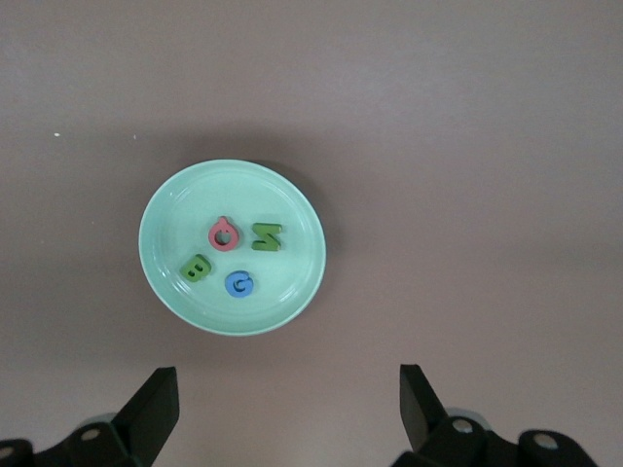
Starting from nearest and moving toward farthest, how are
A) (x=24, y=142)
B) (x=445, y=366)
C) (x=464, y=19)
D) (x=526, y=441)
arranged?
(x=526, y=441) → (x=464, y=19) → (x=24, y=142) → (x=445, y=366)

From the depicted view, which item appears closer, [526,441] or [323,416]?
[526,441]

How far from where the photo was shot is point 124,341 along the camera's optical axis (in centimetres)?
46.0

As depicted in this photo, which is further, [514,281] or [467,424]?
[514,281]

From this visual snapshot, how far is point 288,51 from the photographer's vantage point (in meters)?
0.360

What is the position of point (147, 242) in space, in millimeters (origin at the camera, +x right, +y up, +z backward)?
(-176, -8, -398)

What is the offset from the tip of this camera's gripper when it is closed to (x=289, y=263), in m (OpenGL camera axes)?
(-0.016, 0.029, -0.255)

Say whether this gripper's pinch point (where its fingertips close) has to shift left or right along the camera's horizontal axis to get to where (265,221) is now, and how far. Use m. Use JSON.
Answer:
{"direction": "left", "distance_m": 0.041}

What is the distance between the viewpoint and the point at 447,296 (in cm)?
43.5

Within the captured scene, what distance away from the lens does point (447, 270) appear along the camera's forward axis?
0.425 m

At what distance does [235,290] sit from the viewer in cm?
42.6

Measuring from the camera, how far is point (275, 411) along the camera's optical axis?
1.599 ft

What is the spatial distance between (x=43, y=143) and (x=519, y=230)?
51.5 cm

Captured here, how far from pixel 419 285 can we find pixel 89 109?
398 millimetres

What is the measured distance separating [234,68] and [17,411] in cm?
52.1

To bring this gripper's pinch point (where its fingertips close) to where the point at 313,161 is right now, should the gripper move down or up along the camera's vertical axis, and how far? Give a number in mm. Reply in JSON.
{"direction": "up", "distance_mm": 137}

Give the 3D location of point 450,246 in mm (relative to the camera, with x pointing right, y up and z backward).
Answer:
(151, -13, -417)

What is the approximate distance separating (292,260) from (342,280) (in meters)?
0.062

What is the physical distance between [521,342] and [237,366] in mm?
348

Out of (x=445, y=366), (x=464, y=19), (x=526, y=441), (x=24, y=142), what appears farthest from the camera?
(x=445, y=366)

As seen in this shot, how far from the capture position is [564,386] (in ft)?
1.540

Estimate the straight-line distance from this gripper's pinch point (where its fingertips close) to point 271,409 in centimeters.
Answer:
36.6

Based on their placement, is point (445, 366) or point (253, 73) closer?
point (253, 73)

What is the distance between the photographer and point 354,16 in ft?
1.149

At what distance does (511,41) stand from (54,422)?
0.704m

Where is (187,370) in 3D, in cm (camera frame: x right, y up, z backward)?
(-15.9, -17.0, -47.0)

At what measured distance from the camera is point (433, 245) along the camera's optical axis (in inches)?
16.40
